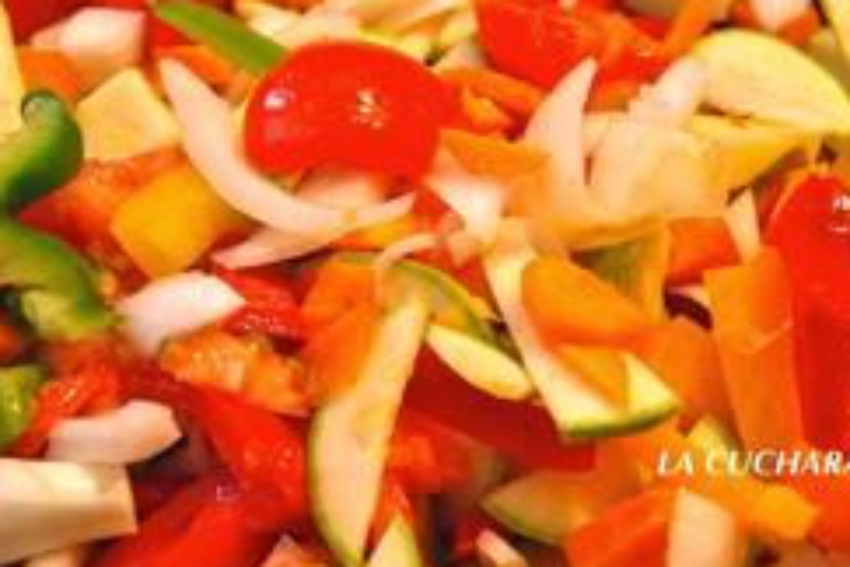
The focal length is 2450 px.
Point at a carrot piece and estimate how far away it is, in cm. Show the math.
Location: (757, 348)
Edges: (746, 264), (771, 446)
Size in pixels = √((771 − 746)² + (446 − 264)²) = 184 px
True size ≈ 3.2 cm
Depth = focal length × true size ÷ size in pixels = 2450 × 3.2 ÷ 184 = 42.6 cm
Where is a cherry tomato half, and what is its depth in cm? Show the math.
Location: (348, 110)
Edges: (246, 117), (456, 106)
Size in pixels = √((456 − 246)² + (117 − 106)²) = 210 px
True size ≈ 3.8 cm
Depth = focal length × true size ÷ size in pixels = 2450 × 3.8 ÷ 210 = 44.3 cm
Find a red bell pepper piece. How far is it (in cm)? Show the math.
Location: (823, 302)
Edges: (813, 176), (830, 446)
Size in pixels = √((830 − 813)² + (446 − 176)²) = 271 px
True size ≈ 4.7 cm
Depth = focal length × true size ÷ size in pixels = 2450 × 4.7 ÷ 271 = 42.5 cm
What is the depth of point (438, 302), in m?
0.429
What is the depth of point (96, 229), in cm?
44.7
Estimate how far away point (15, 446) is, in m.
0.425
